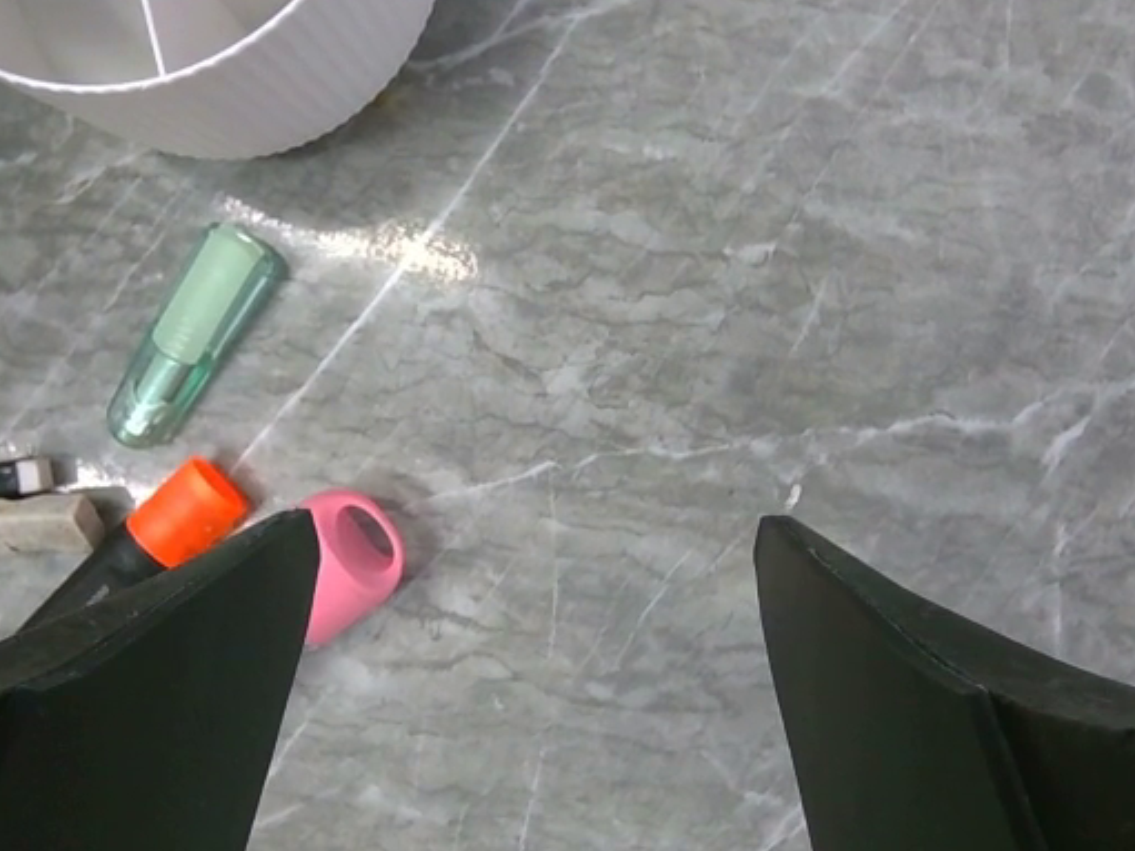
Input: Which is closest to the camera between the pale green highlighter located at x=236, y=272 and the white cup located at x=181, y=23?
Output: the white cup
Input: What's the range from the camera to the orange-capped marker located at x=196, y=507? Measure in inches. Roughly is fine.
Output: 12 in
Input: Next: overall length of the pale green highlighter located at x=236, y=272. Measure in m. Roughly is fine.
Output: 0.09 m
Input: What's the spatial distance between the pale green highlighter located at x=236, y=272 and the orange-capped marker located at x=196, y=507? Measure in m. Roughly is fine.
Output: 0.08 m
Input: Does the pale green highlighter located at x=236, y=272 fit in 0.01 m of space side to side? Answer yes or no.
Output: no
